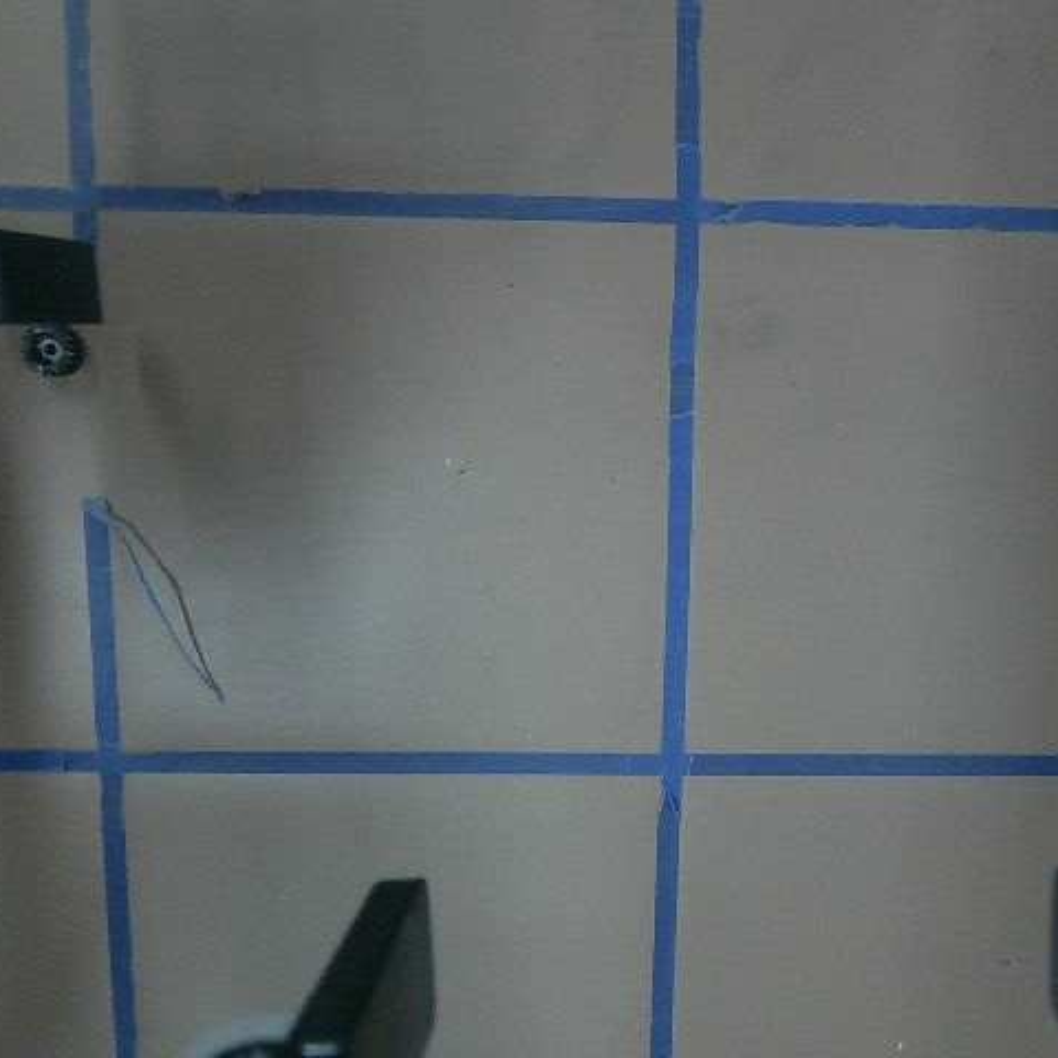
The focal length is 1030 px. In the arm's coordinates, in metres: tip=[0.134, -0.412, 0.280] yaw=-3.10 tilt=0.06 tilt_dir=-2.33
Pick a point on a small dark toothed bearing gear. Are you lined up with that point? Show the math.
Small dark toothed bearing gear: pixel (54, 351)
Going straight down, the gripper lands at: (661, 613)
Gap right in the image ≈ -0.246 m
Gap up in the image ≈ 0.117 m
Image right, in the arm's axes = (cos(yaw), sin(yaw)) = (cos(-3.10), sin(-3.10)) = (-0.999, -0.042)
Image up, in the arm's axes = (-sin(yaw), cos(yaw)) = (0.042, -0.999)
Move = gap right × image right + gap up × image up = -0.246 × (-0.999, -0.042) + 0.117 × (0.042, -0.999) = (0.251, -0.107) m
Goal = tip + move = (0.134, -0.412) + (0.251, -0.107) = (0.385, -0.519) m
Distance to move = √(0.251² + (-0.107)²) = 0.273 m
Lined up (within 0.02 m)? 0.273 ≥ 0.02, so no
